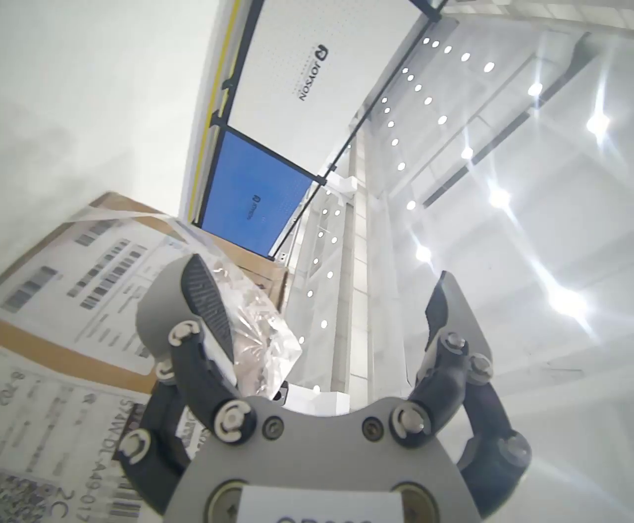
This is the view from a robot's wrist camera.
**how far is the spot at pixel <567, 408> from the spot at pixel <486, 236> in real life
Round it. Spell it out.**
two hundred fifty-seven centimetres

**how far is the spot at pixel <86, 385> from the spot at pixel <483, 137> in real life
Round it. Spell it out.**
five hundred fifty-six centimetres

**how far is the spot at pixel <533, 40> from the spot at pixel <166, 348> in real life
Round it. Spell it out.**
six hundred twenty-nine centimetres

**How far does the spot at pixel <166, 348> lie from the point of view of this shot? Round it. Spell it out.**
eight centimetres

